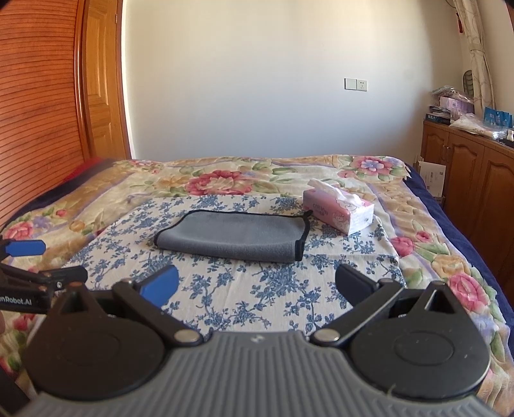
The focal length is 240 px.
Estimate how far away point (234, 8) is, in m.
1.33
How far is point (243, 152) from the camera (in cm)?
187.3
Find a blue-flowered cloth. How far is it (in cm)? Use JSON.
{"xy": [220, 294], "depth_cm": 35.1}
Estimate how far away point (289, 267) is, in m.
0.41
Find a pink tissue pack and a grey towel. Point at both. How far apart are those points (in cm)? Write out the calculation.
Pink tissue pack: at (349, 213), depth ~ 47.0 cm
Grey towel: at (234, 235), depth ~ 49.8 cm
Difference in the image plane ~ 24.2 cm
Depth difference = 49.8 - 47.0 = 2.8 cm
Total distance = sqrt(difference in the image plane**2 + depth difference**2) = sqrt(24.2**2 + 2.8**2) = 24.4 cm
